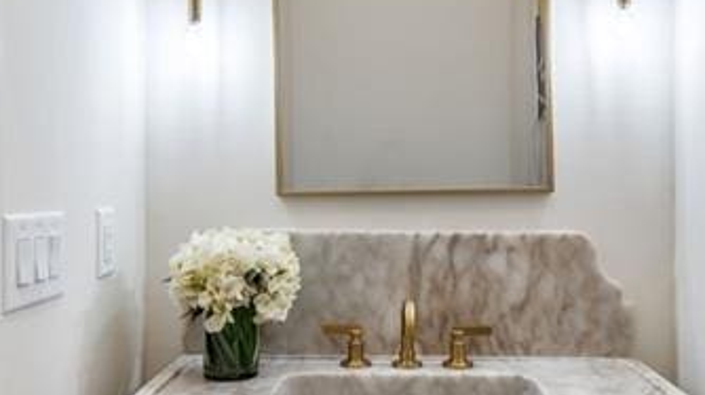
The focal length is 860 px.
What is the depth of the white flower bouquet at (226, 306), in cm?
147.6
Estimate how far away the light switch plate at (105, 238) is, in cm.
145.2
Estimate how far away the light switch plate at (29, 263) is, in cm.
114.8
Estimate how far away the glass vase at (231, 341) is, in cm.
149.9
